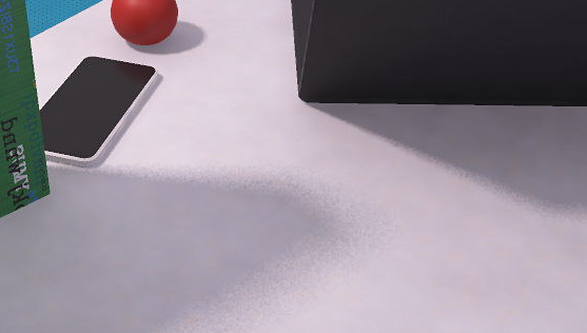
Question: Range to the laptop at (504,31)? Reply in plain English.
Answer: The depth is 73.9 cm.

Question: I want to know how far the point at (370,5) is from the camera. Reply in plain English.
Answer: 70.1 cm.

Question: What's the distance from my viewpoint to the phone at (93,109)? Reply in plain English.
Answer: Around 82.2 cm.

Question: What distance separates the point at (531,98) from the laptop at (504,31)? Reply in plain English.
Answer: Approximately 13.4 cm.

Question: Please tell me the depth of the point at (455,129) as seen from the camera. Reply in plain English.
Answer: It's about 83.6 cm away.

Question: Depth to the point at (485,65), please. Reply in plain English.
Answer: Close to 79.6 cm.

